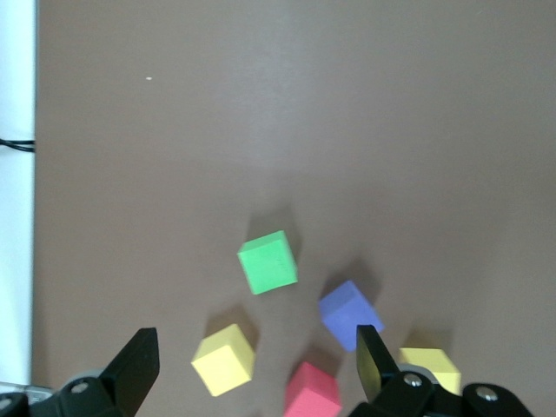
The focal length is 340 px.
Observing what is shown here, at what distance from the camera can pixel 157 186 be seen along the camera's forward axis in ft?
1.610

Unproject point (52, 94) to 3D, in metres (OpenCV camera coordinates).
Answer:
(-0.326, -0.166, 0.477)

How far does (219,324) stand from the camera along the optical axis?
0.520m

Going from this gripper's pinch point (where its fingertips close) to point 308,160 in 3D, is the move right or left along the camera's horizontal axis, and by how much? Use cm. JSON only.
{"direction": "right", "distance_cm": 5.2}

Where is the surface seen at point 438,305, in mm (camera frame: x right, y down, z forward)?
(238, 144, 502)

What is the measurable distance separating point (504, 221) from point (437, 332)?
0.192m

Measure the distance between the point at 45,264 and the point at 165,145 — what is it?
0.885ft

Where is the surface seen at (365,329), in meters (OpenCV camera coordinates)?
(0.036, 0.051, 0.142)

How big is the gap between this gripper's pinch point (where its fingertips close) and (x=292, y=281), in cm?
28.3

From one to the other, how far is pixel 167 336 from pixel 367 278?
324 millimetres

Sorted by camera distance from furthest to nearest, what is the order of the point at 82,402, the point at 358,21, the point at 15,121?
the point at 15,121 > the point at 358,21 > the point at 82,402

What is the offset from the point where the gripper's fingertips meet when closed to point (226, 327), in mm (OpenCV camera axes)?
(-72, 123, 355)

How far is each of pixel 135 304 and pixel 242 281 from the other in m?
0.175

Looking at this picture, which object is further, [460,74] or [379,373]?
[460,74]

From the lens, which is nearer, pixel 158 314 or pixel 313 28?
pixel 313 28

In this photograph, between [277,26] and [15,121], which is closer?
[277,26]

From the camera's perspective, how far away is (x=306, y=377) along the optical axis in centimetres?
48.9

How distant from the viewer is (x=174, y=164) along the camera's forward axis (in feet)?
1.590

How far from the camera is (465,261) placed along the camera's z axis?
49.0 cm

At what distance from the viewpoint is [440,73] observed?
0.451m

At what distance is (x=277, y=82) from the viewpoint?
461 mm

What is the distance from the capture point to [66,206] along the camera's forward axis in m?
0.502

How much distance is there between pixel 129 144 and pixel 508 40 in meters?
0.539

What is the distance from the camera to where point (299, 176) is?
18.92 inches

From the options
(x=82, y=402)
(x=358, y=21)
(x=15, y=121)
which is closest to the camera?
(x=82, y=402)

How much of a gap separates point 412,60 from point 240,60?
0.765ft

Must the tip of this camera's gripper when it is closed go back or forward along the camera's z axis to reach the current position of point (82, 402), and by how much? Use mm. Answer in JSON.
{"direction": "back", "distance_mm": 68}
